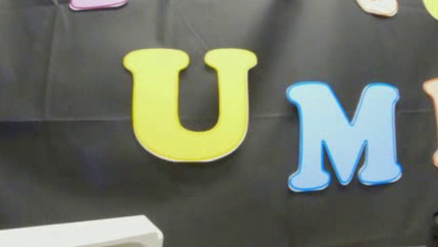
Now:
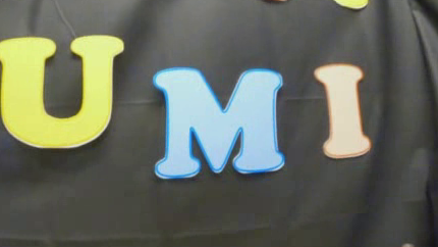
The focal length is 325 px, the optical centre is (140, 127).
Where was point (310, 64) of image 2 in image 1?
[419, 78]
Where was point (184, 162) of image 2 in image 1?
[316, 175]
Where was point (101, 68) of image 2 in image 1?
[236, 82]
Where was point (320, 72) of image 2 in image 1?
[428, 86]
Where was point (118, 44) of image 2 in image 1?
[251, 57]
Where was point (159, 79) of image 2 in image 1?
[292, 92]
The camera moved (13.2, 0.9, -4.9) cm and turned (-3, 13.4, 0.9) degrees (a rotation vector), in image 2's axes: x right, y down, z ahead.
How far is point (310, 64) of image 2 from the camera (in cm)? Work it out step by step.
In image 1: (419, 78)
Lens distortion: too large to triangulate
Depth: about 85.3 cm
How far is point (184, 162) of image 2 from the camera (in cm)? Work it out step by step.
In image 1: (316, 175)
Lens distortion: too large to triangulate
Depth: about 82.4 cm
